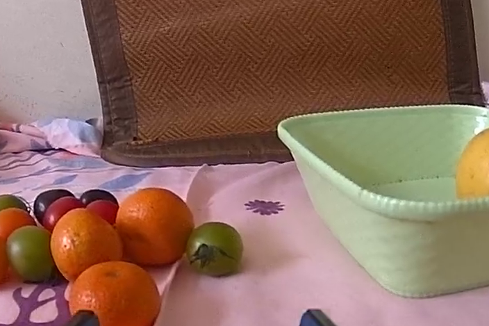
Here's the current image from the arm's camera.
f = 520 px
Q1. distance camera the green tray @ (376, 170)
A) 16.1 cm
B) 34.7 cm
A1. B

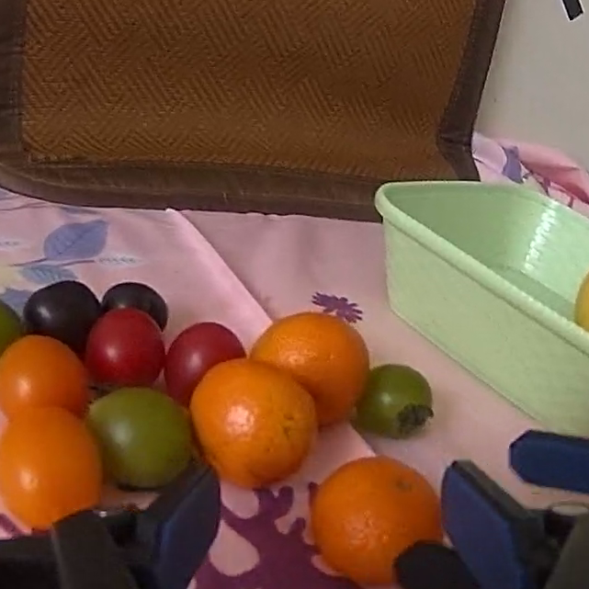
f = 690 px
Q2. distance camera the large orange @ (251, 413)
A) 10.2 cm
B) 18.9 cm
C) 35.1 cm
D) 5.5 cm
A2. B

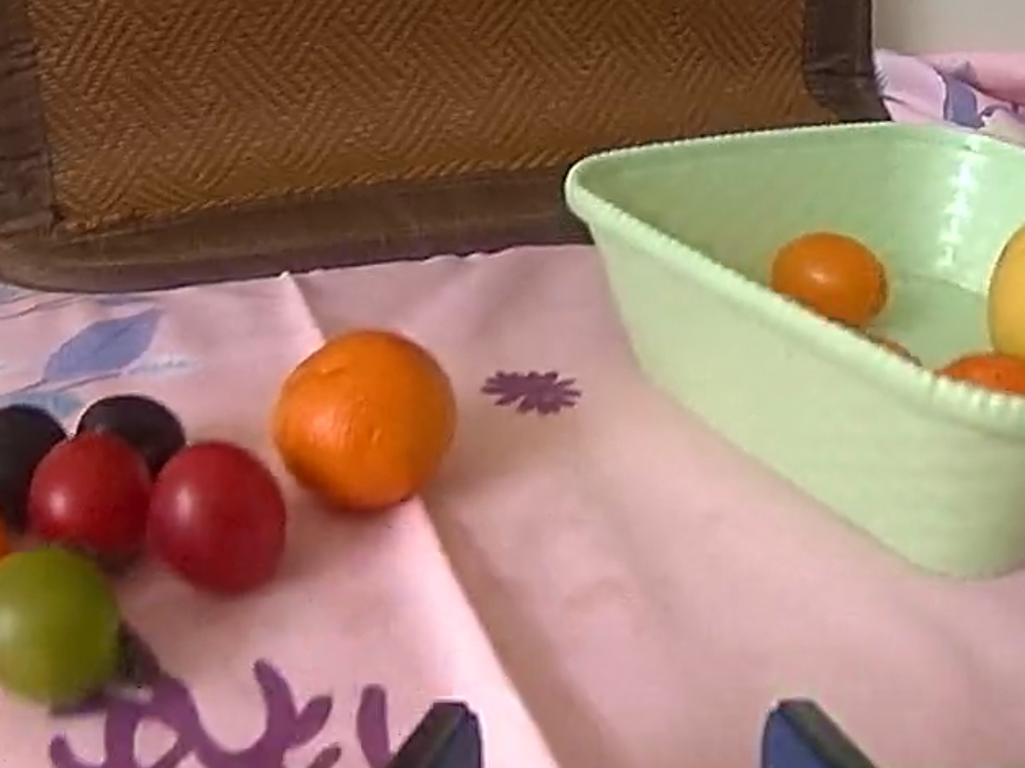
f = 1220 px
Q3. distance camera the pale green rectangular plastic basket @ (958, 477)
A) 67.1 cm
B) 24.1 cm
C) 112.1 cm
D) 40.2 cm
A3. B

